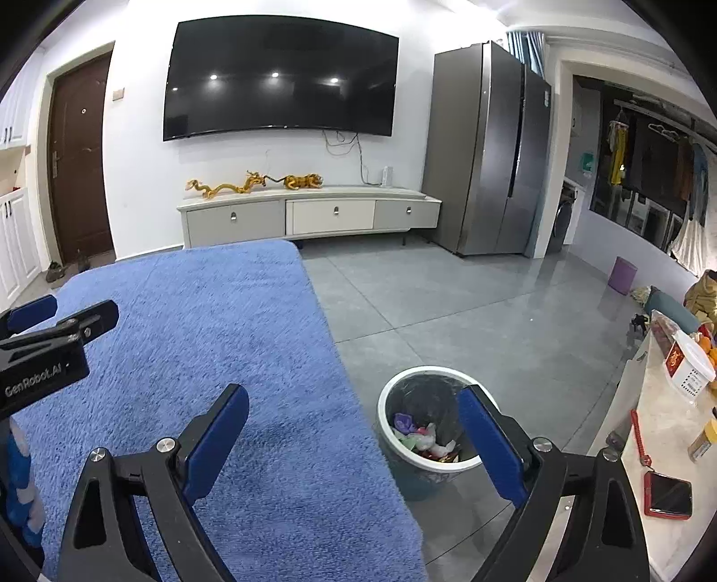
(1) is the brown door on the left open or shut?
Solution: Shut
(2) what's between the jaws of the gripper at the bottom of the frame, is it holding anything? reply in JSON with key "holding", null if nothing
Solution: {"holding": null}
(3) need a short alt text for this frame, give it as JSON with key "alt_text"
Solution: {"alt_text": "Wide-angle view of a living room with a blue fluffy cover, a wall-mounted TV, a large fridge and a lined trash can, with gripper fingers in the foreground"}
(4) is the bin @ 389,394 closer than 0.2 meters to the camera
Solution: no
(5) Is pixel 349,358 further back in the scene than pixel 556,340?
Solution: no
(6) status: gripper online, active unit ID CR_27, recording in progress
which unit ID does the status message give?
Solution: The active unit ID is CR_27.
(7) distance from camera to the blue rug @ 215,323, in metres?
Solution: It's about 0.32 meters away.
